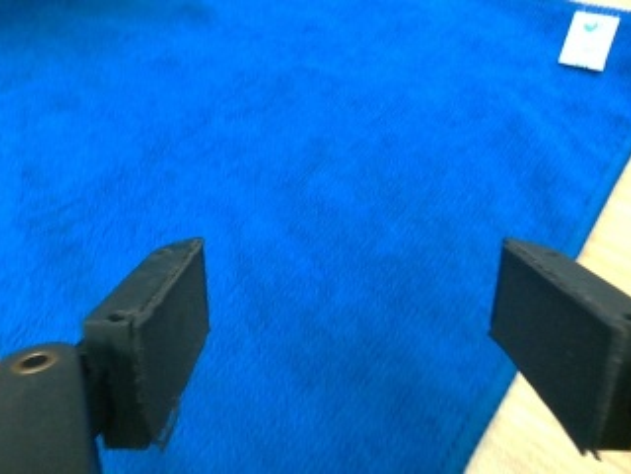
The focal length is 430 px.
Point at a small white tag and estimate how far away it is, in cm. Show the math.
Position in the image: (590, 38)
Endpoints: (568, 33), (609, 46)
Size in the image = √((609 - 568)² + (46 - 33)²) = 43 px
Physical size ≈ 2.1 cm
Depth = focal length · physical size / size in the image = 430 · 2.1 / 43 = 21.0 cm
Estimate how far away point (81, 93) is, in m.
0.199
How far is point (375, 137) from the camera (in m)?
0.186
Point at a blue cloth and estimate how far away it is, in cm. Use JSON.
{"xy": [322, 198], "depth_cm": 16.9}
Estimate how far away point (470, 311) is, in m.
0.145
